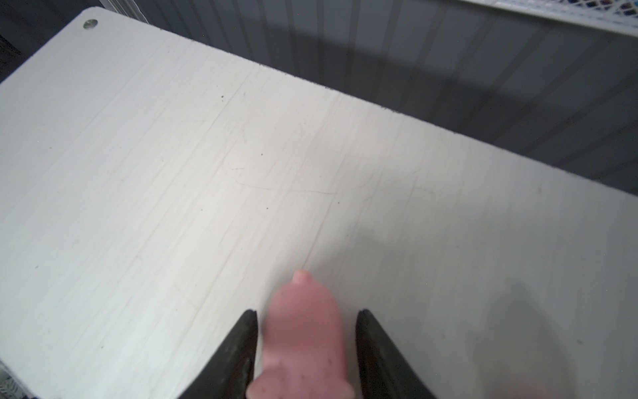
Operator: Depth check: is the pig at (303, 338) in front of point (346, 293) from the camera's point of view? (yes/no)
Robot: Yes.
